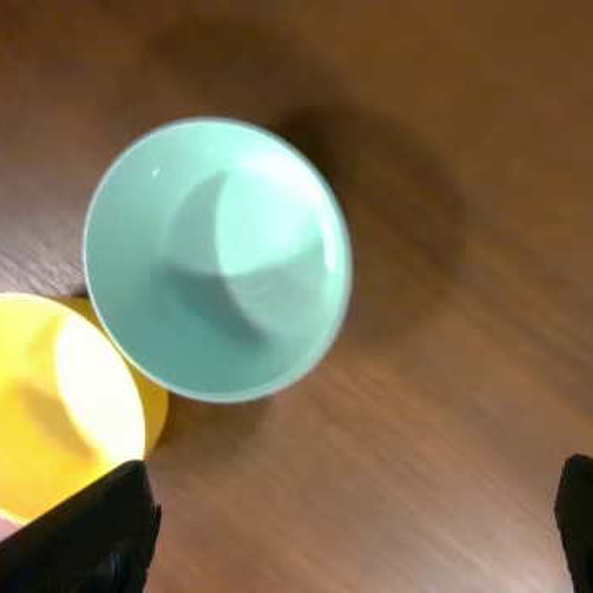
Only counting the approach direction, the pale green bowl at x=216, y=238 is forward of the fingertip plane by 20 centimetres.
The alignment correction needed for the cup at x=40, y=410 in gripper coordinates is 19 centimetres left and 13 centimetres down.
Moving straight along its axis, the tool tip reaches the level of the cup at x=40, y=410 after 18 centimetres.
